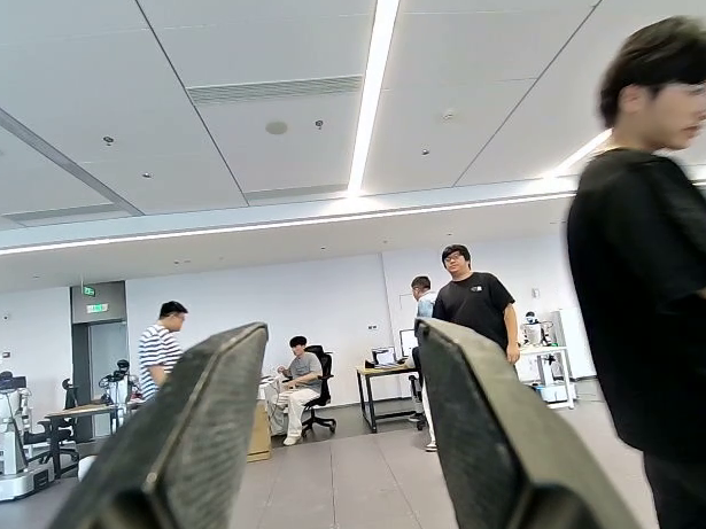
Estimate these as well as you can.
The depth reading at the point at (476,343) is 7.6 centimetres.
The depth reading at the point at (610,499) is 4.9 centimetres.
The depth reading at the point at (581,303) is 70.4 centimetres.
